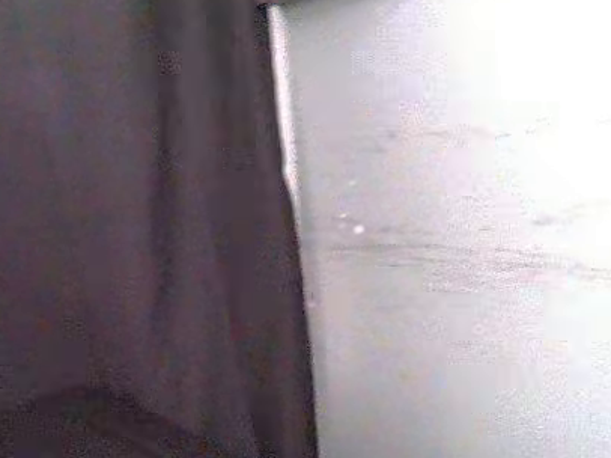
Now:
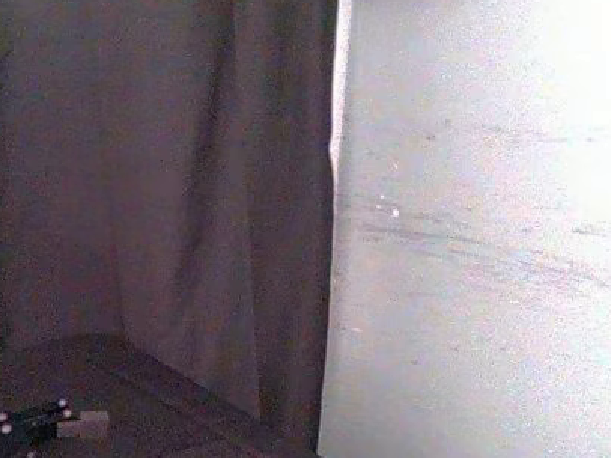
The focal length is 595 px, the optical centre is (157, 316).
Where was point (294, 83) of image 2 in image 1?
[239, 117]
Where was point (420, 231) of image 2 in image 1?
[384, 243]
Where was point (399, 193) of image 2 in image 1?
[358, 209]
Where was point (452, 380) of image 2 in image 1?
[441, 390]
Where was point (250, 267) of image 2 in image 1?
[224, 302]
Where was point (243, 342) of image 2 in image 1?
[229, 378]
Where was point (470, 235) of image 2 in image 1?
[432, 242]
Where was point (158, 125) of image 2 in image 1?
[111, 175]
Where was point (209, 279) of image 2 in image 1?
[185, 319]
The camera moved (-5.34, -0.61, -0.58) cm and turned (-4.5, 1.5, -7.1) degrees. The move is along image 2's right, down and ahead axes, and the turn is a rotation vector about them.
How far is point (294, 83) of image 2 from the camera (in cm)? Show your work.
In image 1: (239, 117)
Lens distortion: small
Without the rotation = (239, 117) rotated by (4.5, -1.5, 7.1) degrees = (253, 76)
Shift in x = 253 - 294 = -41 px
Pixels from centre = 253 - 157 = 96 px
Depth = (focal length * move right - pixels from centre * move ahead) / shift = (595 * (-5.34) - 96 * (-0.58)) / (-41) = (-3177.3 - (-55.68)) / (-41) = -3121.62 / (-41) = 76.1 cm
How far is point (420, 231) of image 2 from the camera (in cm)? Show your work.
In image 1: (384, 243)
Lens distortion: small
Without the rotation = (384, 243) rotated by (4.5, -1.5, 7.1) degrees = (379, 224)
Shift in x = 379 - 420 = -41 px
Pixels from centre = 379 - 157 = 222 px
Depth = (focal length * move right - pixels from centre * move ahead) / shift = (595 * (-5.34) - 222 * (-0.58)) / (-41) = (-3177.3 - (-128.76)) / (-41) = -3048.54 / (-41) = 74.4 cm
